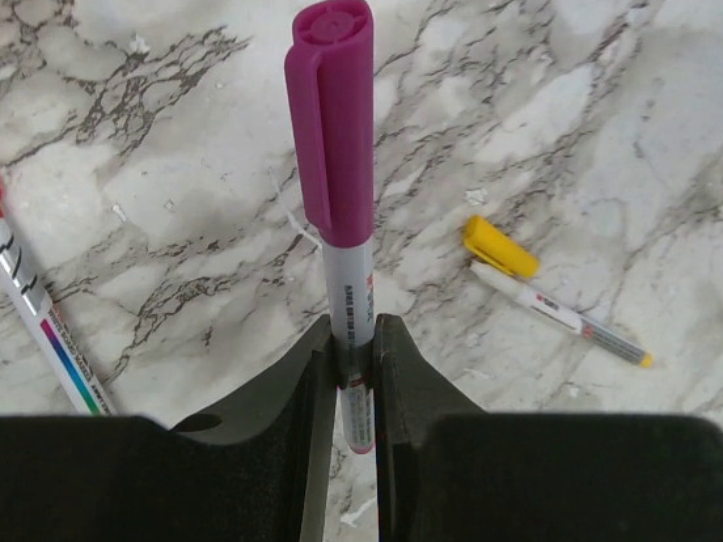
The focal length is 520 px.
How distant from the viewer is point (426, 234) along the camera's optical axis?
0.227 m

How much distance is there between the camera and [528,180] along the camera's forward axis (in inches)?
9.43

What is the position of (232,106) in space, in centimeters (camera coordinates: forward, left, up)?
(19.3, 4.8, 6.2)

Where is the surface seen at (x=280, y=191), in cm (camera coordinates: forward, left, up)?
(20.4, 3.2, 3.1)

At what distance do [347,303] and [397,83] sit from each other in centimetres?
13.6

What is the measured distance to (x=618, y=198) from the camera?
0.259 m

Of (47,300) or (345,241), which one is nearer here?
(345,241)

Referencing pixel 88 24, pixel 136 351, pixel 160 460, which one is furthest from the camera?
pixel 136 351

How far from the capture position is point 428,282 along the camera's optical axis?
23.2 centimetres

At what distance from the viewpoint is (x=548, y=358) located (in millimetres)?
261

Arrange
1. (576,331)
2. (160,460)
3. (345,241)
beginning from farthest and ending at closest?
1. (576,331)
2. (345,241)
3. (160,460)

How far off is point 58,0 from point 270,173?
0.088 m

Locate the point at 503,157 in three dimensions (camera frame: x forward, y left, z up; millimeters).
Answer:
(233, -66, 52)

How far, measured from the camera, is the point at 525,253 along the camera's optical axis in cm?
23.5

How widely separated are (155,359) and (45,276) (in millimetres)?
48

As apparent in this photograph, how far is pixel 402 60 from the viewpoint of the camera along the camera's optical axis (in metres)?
0.211

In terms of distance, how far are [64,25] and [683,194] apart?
297 mm

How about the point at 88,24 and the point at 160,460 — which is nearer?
the point at 160,460

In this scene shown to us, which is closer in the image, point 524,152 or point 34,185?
point 34,185

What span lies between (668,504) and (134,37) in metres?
0.202

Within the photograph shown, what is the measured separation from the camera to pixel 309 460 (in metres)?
0.086

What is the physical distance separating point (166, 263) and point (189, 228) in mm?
16

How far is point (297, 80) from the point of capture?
69 millimetres
